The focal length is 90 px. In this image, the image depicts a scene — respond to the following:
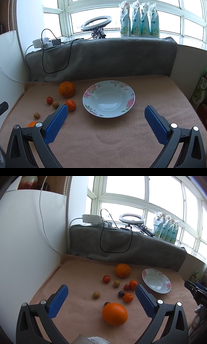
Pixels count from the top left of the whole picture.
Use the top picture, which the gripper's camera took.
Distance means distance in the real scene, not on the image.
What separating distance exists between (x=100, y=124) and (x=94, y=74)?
0.757 ft

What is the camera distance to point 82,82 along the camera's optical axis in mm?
431

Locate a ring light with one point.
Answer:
[96, 23]

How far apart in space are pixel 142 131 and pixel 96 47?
333 mm

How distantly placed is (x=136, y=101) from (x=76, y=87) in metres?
0.266

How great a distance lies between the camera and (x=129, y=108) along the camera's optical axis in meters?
0.258

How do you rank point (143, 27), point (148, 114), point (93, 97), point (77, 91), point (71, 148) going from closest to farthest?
point (148, 114)
point (71, 148)
point (93, 97)
point (77, 91)
point (143, 27)

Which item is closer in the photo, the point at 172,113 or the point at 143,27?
the point at 172,113

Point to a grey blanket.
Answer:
[101,58]

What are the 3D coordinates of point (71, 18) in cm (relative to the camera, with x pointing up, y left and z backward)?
(81.7, 41.0, -91.0)

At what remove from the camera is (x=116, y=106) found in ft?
0.999

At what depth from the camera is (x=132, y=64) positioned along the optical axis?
0.386m

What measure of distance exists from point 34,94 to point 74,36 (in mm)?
881

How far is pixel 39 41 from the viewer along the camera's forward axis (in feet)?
1.142

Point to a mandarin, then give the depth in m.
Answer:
(70, 104), 0.297 m

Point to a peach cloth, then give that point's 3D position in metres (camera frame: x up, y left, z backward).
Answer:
(105,134), at (-0.138, -0.004, -0.225)

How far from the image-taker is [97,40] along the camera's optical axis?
0.344m

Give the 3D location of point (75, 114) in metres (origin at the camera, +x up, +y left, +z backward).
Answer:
(-0.106, 0.095, -0.294)

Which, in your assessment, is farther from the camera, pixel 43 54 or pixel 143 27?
pixel 143 27

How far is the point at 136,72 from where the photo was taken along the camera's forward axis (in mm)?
410

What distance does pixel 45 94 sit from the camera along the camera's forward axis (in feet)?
1.298
